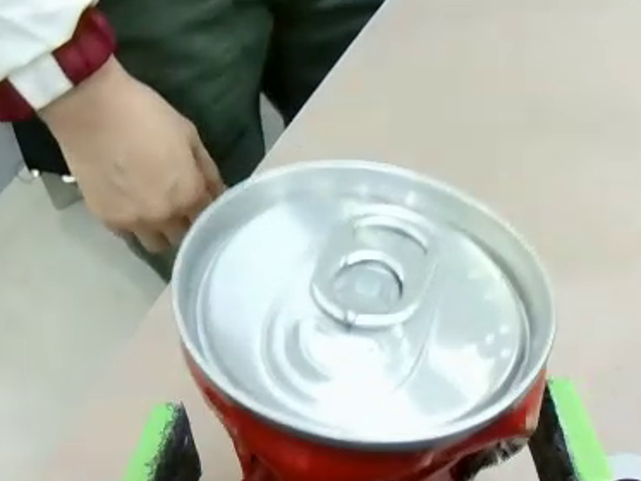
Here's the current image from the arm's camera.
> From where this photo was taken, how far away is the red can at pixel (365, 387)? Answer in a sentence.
The distance from the camera to the red can at pixel (365, 387) is 7.3 centimetres.
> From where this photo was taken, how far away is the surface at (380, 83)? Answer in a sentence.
The distance from the camera to the surface at (380, 83) is 29.7 centimetres.
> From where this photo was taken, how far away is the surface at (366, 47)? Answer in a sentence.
The distance from the camera to the surface at (366, 47) is 31.6 centimetres.
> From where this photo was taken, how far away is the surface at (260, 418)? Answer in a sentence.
The distance from the camera to the surface at (260, 418) is 6.9 centimetres.
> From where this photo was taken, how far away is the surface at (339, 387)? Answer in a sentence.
The distance from the camera to the surface at (339, 387) is 7.3 centimetres.
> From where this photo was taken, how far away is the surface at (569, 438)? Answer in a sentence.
The distance from the camera to the surface at (569, 438) is 11.3 centimetres.
